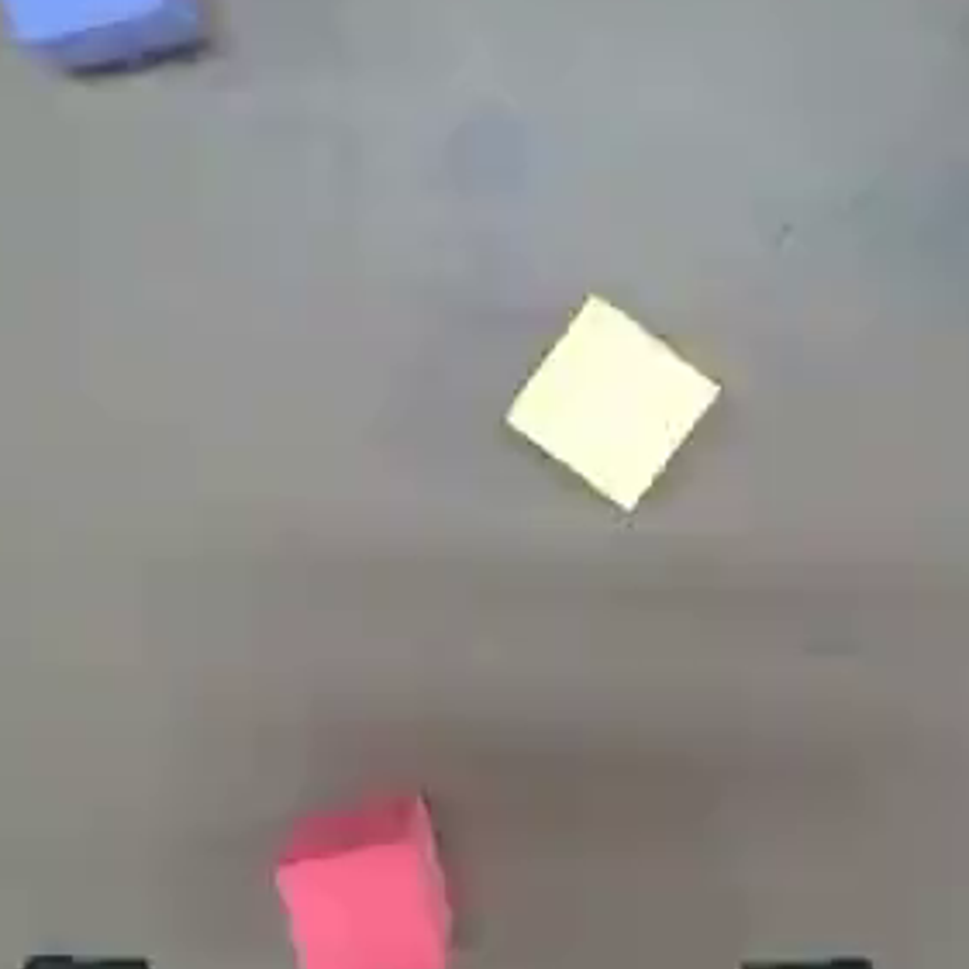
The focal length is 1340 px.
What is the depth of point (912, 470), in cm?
58.7
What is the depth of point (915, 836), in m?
0.617
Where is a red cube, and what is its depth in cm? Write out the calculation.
Pixel: (363, 874)
Edges: (287, 914), (442, 880)
Apparent span = √((442 - 287)² + (914 - 880)²) = 159 px
True span ≈ 6.7 cm
Depth = focal length · true span / apparent span = 1340 · 6.7 / 159 = 56.5 cm
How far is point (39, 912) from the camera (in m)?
0.633
